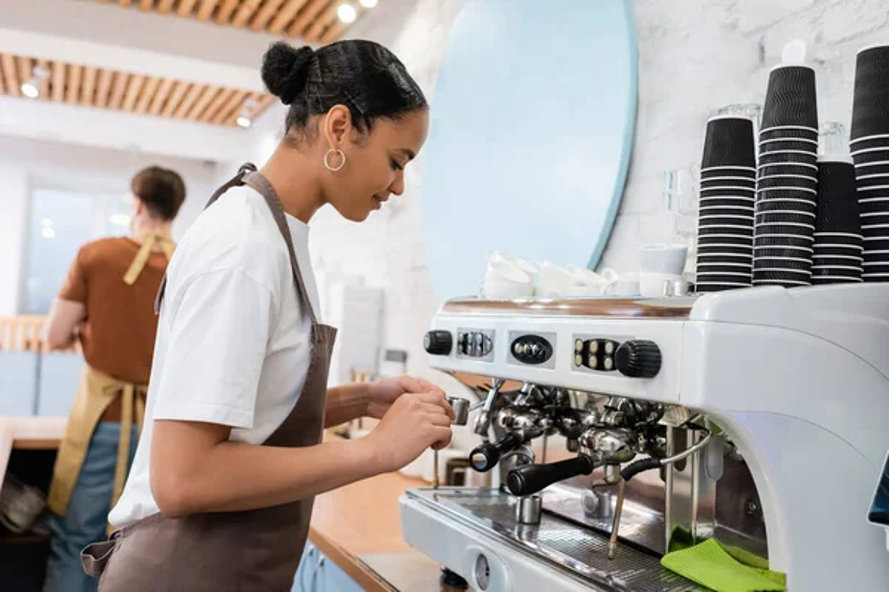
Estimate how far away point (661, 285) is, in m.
1.111
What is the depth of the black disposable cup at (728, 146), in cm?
105.7
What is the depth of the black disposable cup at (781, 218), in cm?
98.8
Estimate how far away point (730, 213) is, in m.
1.045
